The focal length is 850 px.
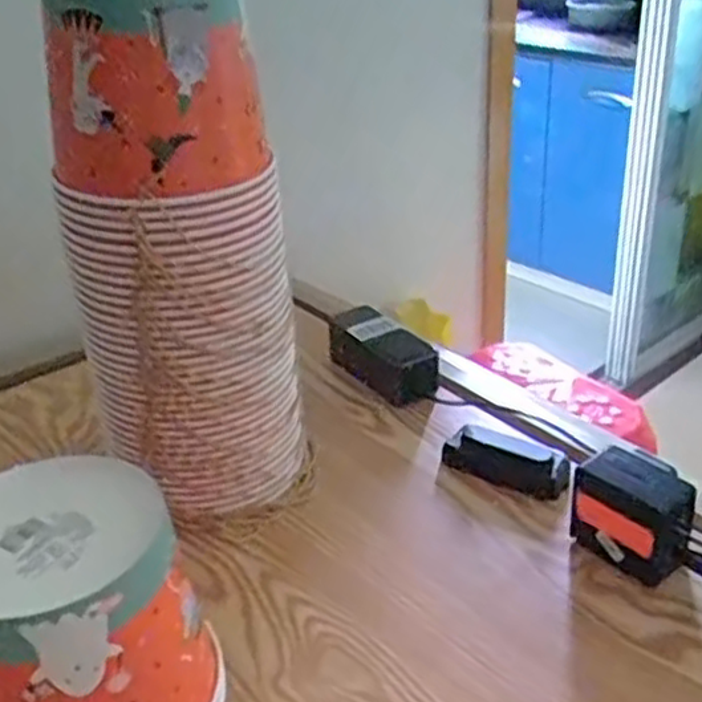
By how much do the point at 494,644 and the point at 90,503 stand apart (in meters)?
0.283

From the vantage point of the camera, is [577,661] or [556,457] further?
[556,457]

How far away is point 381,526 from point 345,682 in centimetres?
14.9

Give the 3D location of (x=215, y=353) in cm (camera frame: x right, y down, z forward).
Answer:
(-9.9, 0.2, 63.2)

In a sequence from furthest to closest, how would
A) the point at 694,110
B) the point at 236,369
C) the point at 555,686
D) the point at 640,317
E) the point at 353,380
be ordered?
the point at 640,317 > the point at 694,110 > the point at 353,380 > the point at 236,369 > the point at 555,686

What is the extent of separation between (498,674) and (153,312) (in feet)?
1.110

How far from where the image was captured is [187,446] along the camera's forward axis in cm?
66.3

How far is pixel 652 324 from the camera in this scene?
2450mm

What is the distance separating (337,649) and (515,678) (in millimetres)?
120

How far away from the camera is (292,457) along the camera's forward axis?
2.409 feet

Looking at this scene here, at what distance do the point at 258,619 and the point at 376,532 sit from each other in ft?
0.383

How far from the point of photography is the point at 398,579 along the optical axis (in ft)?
2.097

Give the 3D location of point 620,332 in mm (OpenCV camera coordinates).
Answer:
(818, -56, 2554)

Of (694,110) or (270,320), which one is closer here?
(270,320)

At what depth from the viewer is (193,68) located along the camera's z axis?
0.552 meters

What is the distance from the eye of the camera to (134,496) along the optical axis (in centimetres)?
51.5

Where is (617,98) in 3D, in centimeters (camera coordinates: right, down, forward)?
(77.8, -73.6, 242.8)

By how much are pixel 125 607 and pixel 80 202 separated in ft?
0.911

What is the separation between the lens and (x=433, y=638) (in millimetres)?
592

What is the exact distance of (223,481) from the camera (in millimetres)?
683

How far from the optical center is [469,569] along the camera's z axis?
0.641m

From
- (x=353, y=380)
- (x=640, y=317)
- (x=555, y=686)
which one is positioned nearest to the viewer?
(x=555, y=686)

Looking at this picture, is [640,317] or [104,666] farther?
[640,317]
